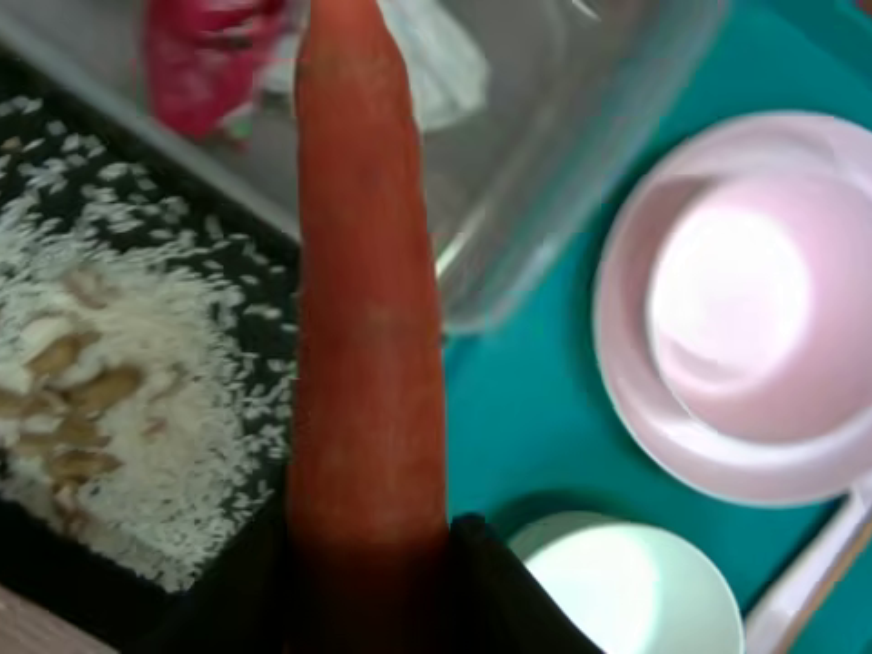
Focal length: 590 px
To point the jaws dead-on at the carrot at (366, 273), how much should they move horizontally and vertically in the end effector's frame, in centimeters? Round it. Digits only. Positive means right and up.
[0, 4]
Tell me how much farther the gripper must advance to line up with the carrot at (366, 273). I need it in centimeters. Round it. Digits only.
1
